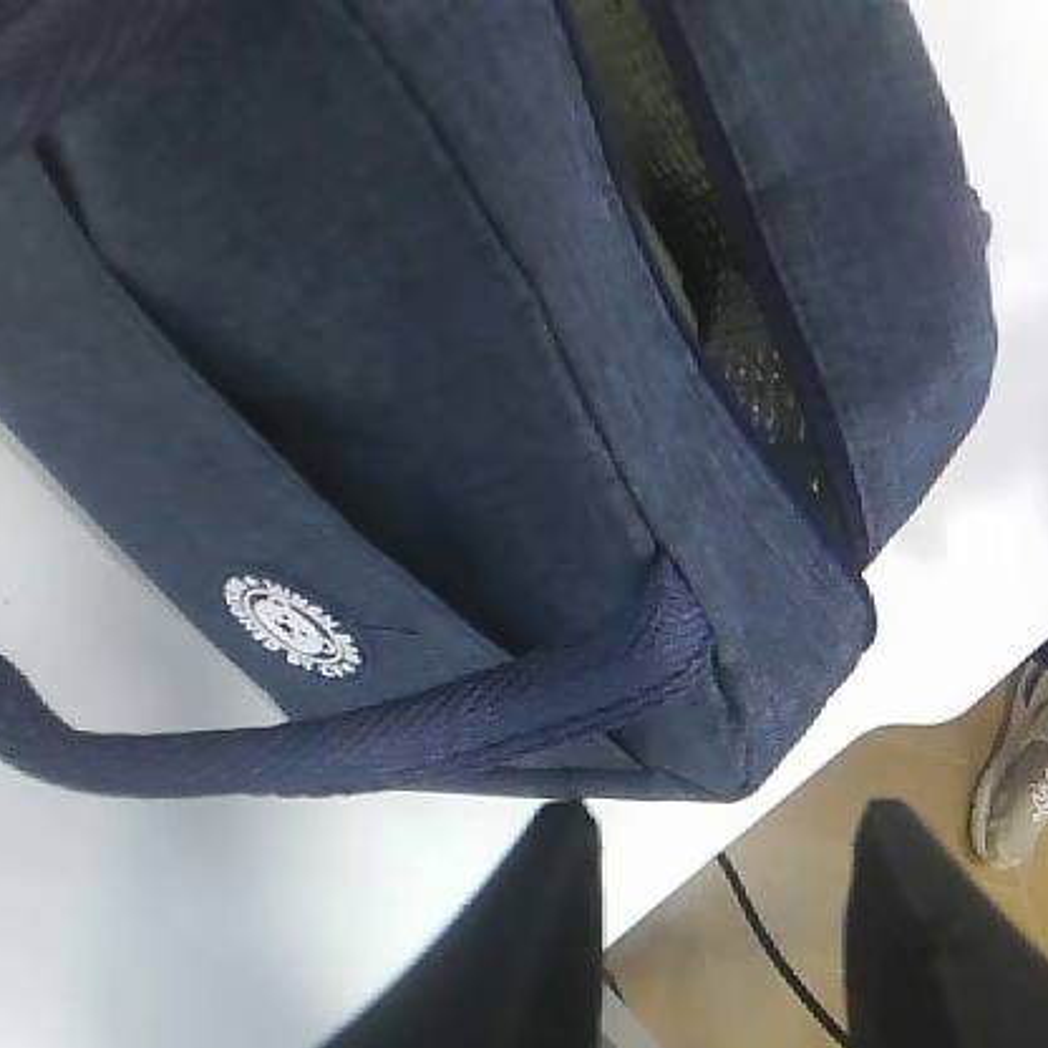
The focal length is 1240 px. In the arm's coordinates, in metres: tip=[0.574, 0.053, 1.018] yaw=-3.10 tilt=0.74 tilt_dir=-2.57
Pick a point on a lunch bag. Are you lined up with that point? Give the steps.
Lunch bag: pixel (507, 353)
Where the gripper would land if lowered straight down: (373, 785)
Offset right in the image ≈ 0.005 m
Offset up in the image ≈ 0.063 m
Image right, in the arm's axes = (cos(yaw), sin(yaw)) = (cos(-3.10), sin(-3.10)) = (-0.999, -0.042)
Image up, in the arm's axes = (-sin(yaw), cos(yaw)) = (0.042, -0.999)
Move = offset right * image right + offset up * image up = 0.005 * (-0.999, -0.042) + 0.063 * (0.042, -0.999) = (-0.002, -0.063) m
New position = tip + move = (0.574, 0.053) + (-0.002, -0.063) = (0.572, -0.010) m
Distance to move = sqrt((-0.002)^2 + (-0.063)^2) = 0.063 m
Lined up (within 0.02 m)? 0.063 >= 0.02, so no
